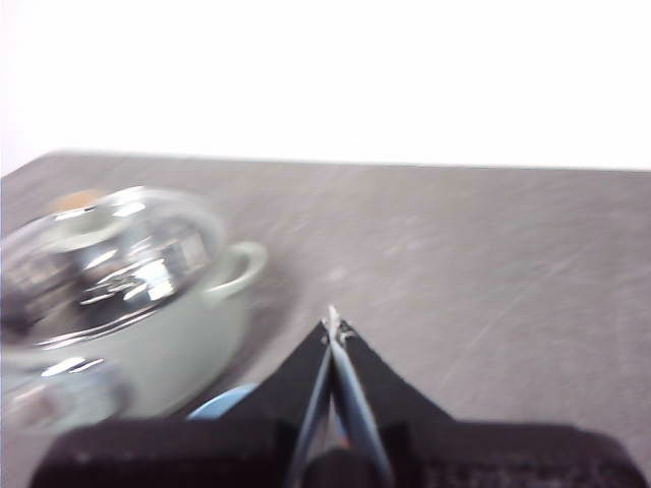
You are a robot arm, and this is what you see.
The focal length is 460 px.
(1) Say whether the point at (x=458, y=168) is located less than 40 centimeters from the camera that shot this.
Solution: No.
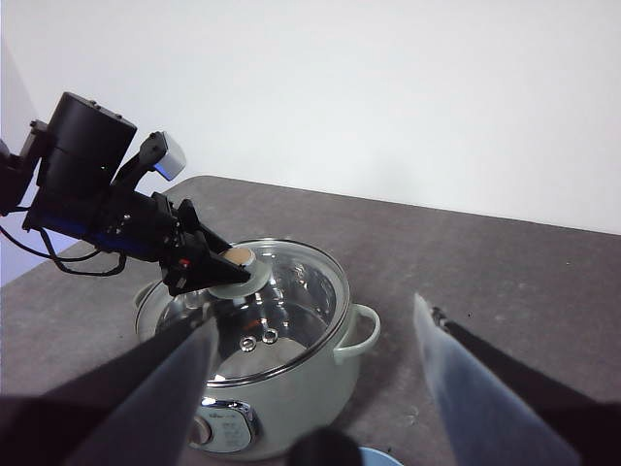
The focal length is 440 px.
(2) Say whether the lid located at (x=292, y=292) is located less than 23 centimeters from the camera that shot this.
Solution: No.
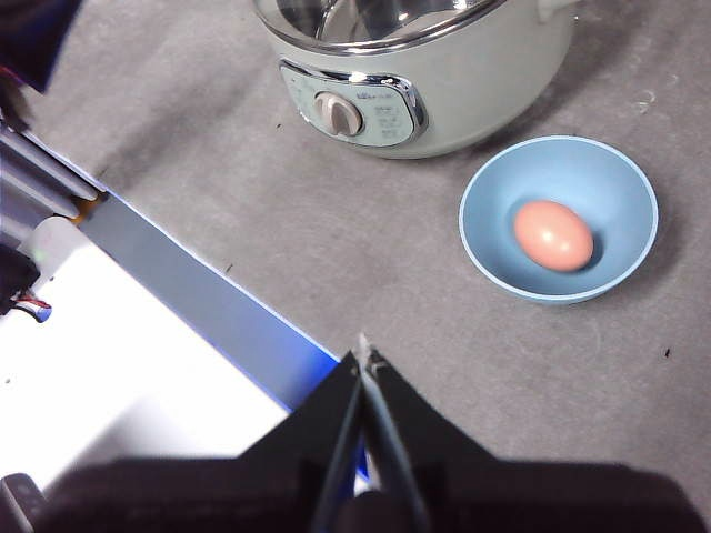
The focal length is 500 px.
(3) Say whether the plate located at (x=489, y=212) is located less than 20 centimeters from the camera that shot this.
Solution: No.
